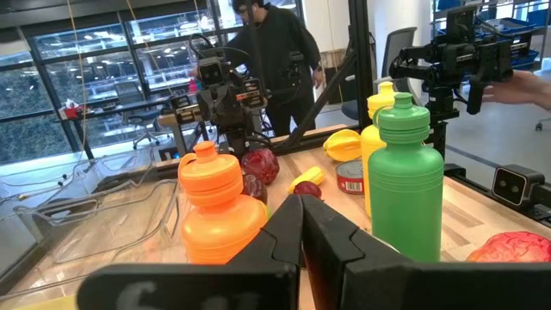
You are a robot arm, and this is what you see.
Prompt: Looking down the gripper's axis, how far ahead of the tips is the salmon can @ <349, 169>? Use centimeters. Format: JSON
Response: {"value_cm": 39.4}

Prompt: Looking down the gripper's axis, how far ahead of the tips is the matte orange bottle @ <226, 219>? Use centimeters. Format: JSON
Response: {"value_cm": 9.4}

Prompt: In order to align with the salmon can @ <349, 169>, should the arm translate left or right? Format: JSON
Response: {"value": "right"}

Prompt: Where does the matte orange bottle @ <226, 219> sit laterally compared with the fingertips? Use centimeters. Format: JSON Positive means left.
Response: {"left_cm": 5.0}

